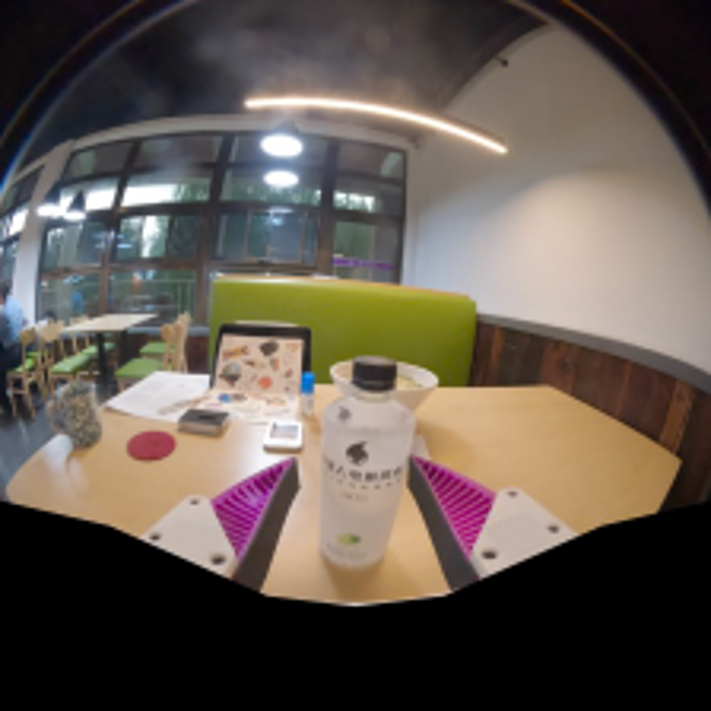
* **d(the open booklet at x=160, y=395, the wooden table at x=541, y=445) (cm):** 81.7
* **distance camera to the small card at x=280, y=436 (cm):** 42.3
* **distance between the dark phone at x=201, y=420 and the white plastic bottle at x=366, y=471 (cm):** 36.7
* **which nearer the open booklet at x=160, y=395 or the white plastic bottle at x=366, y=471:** white plastic bottle
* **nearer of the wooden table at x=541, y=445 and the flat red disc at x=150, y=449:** flat red disc
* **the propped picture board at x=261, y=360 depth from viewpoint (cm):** 64.8
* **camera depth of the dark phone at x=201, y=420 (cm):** 41.0
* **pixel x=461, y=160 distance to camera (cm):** 178.1
